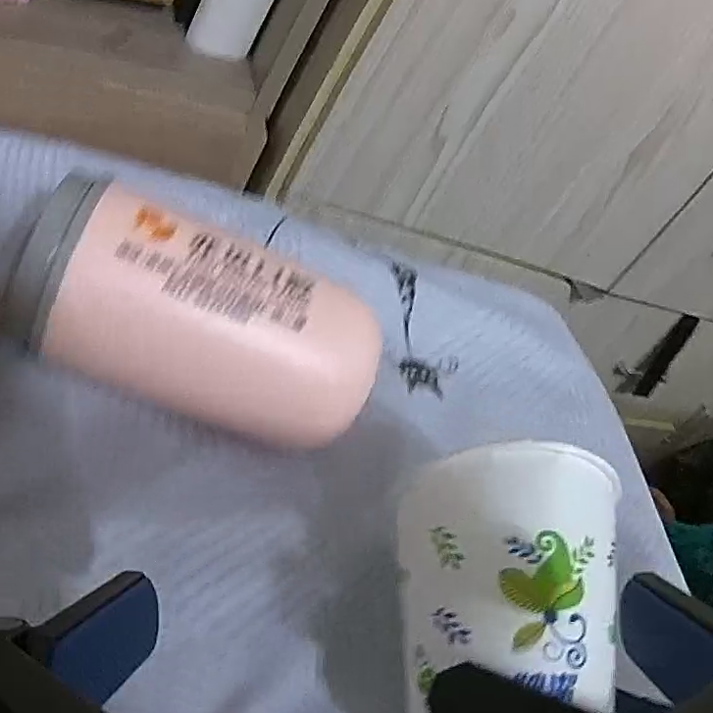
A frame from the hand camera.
[request] If the robot clears objects from left to right in the image, which does it pick first, the white paper cup or the pink tumbler?
[reply] The pink tumbler.
[request] Which side of the pink tumbler needs a block so the white paper cup can't slide sideways into it, left or right, from the camera's view?
[reply] Right.
[request] Would a line sliding down from the top of the photo reach the pink tumbler before the white paper cup?
[reply] Yes.
